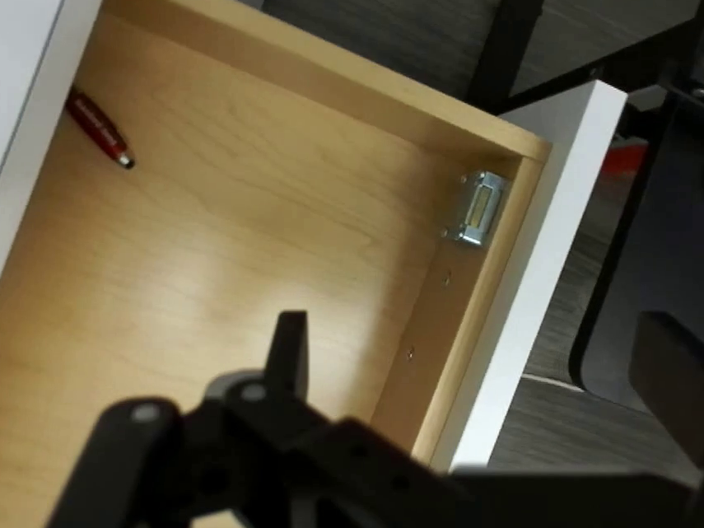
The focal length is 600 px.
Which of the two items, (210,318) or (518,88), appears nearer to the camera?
(210,318)

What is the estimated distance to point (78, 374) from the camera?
14.20 inches

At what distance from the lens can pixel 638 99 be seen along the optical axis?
403 millimetres

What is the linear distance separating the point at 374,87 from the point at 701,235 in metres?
0.242

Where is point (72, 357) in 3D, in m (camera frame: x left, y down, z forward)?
(0.166, 0.055, 0.359)

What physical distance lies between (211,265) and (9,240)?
0.143 m

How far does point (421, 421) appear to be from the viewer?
0.317 metres

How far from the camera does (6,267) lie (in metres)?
0.348

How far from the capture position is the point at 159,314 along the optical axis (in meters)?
0.366

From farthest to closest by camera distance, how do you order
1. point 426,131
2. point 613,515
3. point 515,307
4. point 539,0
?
1. point 539,0
2. point 426,131
3. point 515,307
4. point 613,515

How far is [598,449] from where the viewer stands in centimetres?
123.7

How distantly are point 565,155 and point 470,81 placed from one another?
0.844 m

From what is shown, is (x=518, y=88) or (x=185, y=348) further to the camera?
(x=518, y=88)

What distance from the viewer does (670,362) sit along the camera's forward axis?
140mm

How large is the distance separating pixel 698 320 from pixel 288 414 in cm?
36.8

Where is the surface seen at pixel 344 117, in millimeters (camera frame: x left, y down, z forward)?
(5, -91, 376)

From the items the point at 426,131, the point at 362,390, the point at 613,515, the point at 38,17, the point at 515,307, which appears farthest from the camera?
the point at 362,390

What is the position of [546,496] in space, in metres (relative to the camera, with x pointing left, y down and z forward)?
(-0.029, 0.035, 0.090)

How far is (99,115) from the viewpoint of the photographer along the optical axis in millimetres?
341

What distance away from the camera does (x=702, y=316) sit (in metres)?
0.391

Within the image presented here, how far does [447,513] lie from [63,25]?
21.1cm

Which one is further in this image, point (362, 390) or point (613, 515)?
point (362, 390)

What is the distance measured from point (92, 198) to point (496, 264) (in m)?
0.233
